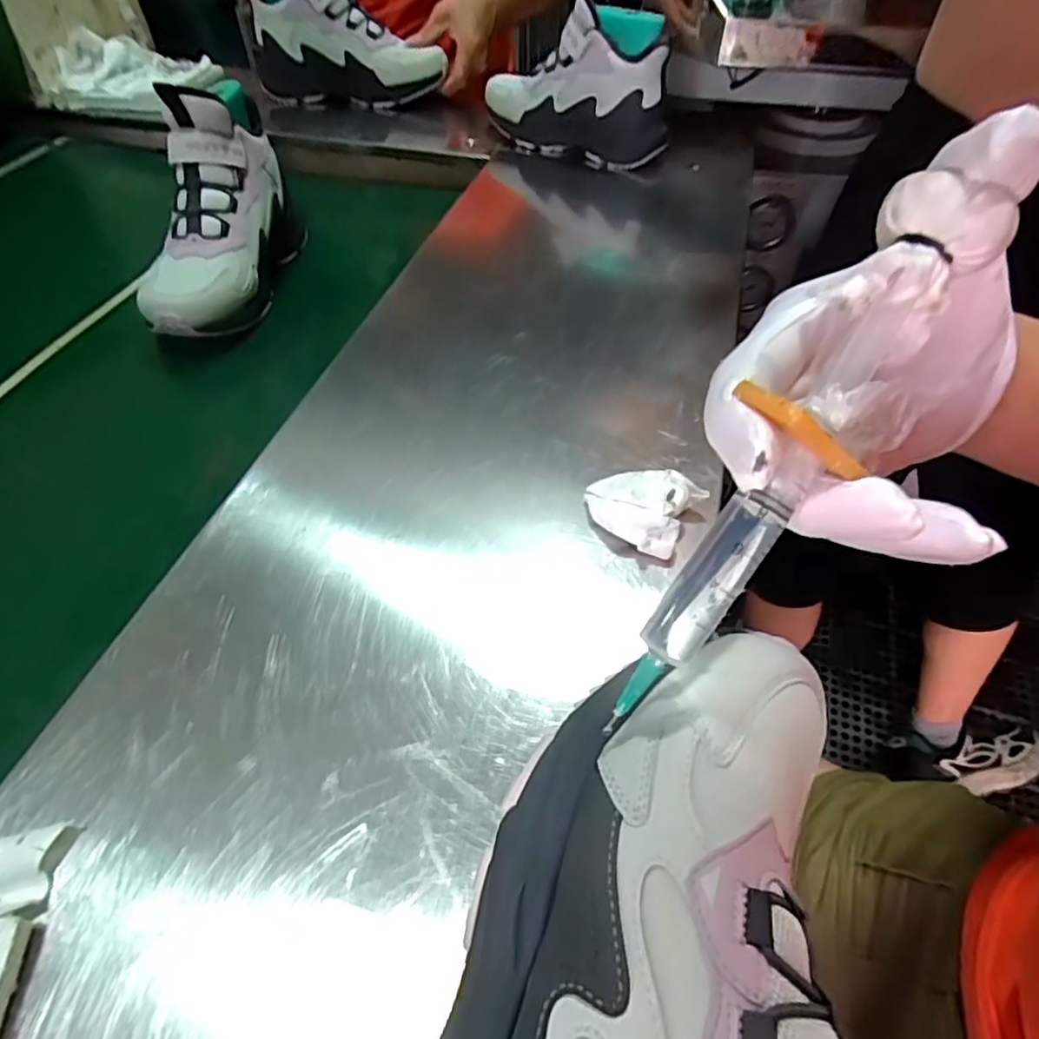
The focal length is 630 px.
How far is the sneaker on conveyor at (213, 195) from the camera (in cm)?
55.8
